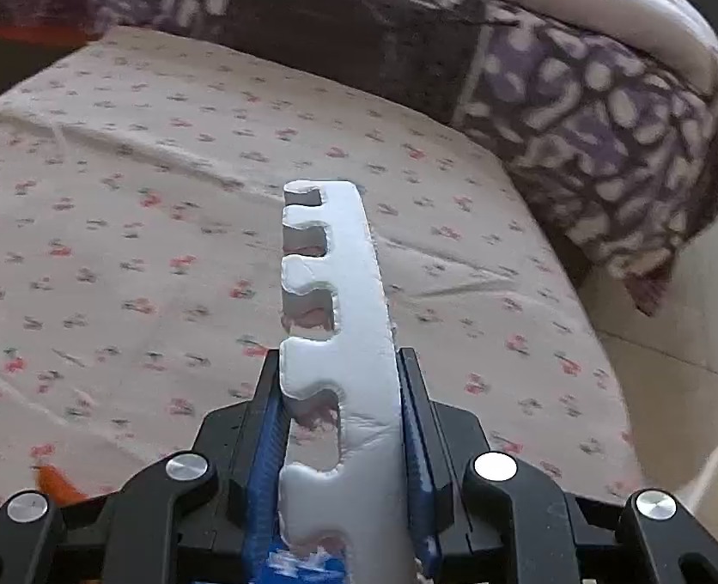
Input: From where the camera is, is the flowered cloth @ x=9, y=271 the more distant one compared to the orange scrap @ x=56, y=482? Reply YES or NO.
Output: YES.
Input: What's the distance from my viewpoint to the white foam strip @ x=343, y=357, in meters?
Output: Approx. 0.110 m.
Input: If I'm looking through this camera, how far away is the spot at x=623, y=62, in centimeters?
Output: Approx. 45.0 cm.
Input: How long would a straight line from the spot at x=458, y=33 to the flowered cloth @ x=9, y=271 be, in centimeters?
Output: Approx. 44.1 cm.
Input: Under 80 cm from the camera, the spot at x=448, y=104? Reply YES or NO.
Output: YES.
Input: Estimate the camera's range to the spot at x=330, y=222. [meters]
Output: Approx. 0.143 m.
